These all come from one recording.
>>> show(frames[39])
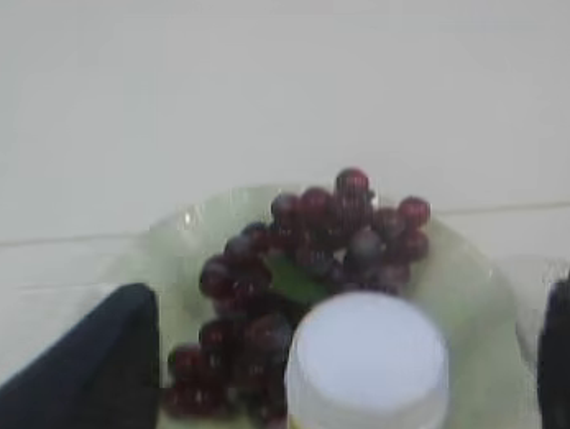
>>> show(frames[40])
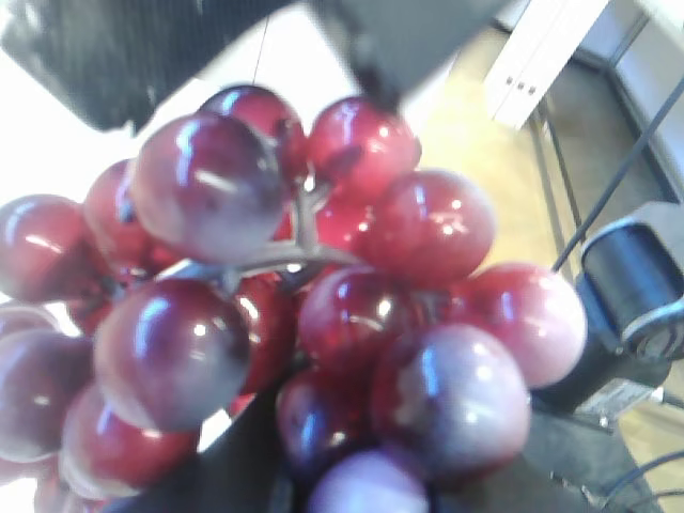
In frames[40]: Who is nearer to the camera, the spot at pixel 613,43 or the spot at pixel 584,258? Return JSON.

{"value": "spot at pixel 584,258"}

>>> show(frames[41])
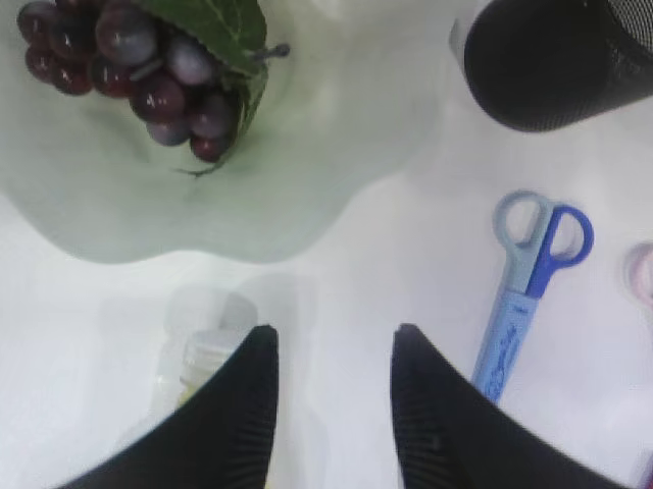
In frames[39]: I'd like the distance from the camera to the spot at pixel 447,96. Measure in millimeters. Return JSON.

{"value_mm": 676}

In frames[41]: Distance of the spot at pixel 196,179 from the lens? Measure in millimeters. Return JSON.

{"value_mm": 229}

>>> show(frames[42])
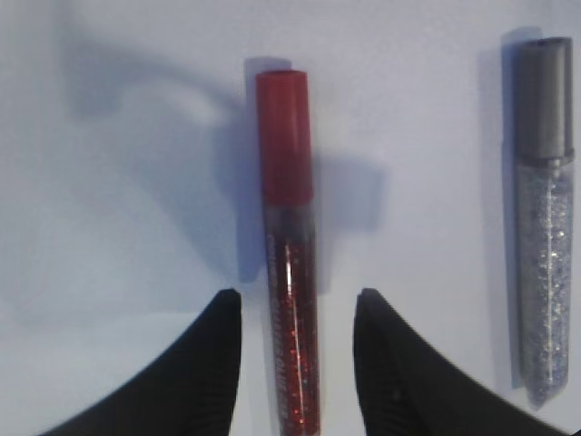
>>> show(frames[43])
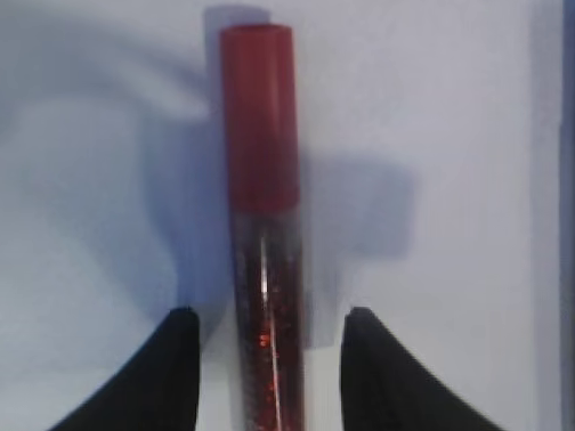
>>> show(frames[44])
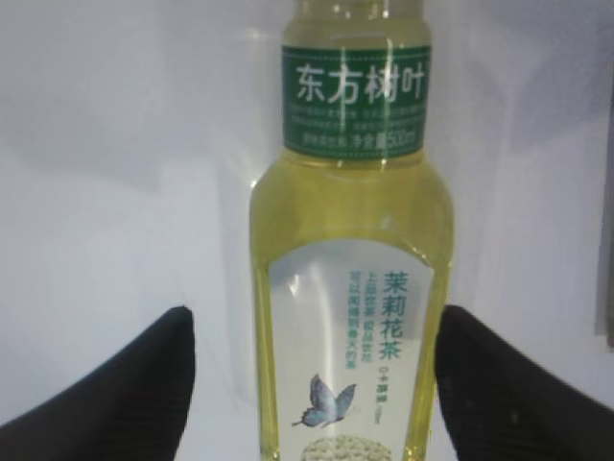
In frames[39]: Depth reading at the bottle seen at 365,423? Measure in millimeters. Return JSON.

{"value_mm": 193}

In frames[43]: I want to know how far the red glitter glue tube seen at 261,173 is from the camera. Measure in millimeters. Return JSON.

{"value_mm": 99}

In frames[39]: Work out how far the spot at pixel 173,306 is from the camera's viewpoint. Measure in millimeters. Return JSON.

{"value_mm": 444}

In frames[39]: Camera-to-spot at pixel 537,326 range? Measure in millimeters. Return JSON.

{"value_mm": 476}

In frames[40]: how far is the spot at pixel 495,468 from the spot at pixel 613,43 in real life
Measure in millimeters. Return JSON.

{"value_mm": 3676}

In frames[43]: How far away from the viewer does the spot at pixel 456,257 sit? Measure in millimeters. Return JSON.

{"value_mm": 128}

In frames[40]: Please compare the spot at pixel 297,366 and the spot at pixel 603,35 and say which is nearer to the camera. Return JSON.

{"value": "spot at pixel 297,366"}

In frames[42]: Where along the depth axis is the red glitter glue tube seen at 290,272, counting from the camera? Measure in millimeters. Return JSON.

{"value_mm": 121}

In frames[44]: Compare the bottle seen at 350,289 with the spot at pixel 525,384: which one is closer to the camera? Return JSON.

{"value": "spot at pixel 525,384"}

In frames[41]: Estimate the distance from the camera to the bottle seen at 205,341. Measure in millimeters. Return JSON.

{"value_mm": 207}

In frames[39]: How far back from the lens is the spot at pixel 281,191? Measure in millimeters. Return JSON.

{"value_mm": 483}

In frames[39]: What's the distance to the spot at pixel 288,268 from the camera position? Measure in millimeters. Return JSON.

{"value_mm": 396}

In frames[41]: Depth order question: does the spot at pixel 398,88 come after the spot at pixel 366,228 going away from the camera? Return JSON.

{"value": false}

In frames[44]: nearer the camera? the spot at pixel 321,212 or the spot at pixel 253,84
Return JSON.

{"value": "spot at pixel 321,212"}

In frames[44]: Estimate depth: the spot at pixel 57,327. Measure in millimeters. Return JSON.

{"value_mm": 210}

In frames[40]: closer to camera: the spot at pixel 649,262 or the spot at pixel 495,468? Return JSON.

{"value": "spot at pixel 495,468"}

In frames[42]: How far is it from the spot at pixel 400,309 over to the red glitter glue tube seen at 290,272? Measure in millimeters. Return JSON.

{"value_mm": 46}

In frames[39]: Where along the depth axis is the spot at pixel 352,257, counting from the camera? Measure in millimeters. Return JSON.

{"value_mm": 427}

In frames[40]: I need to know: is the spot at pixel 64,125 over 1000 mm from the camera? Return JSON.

{"value": false}

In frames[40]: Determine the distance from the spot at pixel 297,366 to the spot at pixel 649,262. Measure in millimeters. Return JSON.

{"value_mm": 346}

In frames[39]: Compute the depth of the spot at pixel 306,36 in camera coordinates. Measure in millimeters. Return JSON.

{"value_mm": 758}

